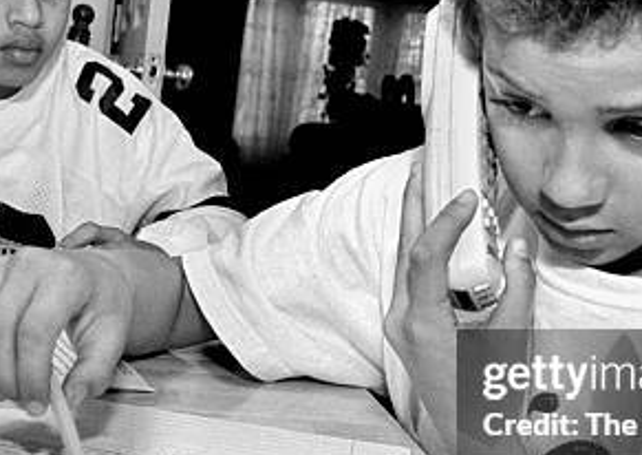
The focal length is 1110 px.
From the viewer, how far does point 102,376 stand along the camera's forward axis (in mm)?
615

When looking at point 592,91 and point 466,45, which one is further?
point 466,45

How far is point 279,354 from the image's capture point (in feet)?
2.63

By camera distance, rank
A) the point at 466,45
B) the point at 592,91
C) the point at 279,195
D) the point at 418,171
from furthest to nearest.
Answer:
the point at 279,195
the point at 418,171
the point at 466,45
the point at 592,91

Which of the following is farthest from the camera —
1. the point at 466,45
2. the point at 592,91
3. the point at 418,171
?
the point at 418,171

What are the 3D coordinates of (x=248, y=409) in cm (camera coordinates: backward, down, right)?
(-71, 12, -5)

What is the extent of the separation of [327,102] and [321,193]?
3736mm

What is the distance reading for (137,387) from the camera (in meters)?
0.71

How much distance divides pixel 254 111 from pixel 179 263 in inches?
150

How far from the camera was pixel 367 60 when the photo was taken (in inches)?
181

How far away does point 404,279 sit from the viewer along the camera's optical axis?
74 centimetres

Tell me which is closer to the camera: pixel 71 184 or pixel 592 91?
pixel 592 91

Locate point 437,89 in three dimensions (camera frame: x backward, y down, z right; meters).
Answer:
(-0.72, -0.09, 0.08)

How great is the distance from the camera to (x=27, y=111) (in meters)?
1.63

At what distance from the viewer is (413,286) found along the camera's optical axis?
25.9 inches

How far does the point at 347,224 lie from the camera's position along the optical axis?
856 mm

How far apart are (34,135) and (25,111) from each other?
1.5 inches

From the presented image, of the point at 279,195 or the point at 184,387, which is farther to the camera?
the point at 279,195

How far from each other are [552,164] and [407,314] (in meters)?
0.13

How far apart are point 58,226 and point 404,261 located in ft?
3.25

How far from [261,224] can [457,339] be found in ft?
0.94

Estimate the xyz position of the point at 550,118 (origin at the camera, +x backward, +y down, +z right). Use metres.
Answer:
(-0.60, -0.06, 0.12)

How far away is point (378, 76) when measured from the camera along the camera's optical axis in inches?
182
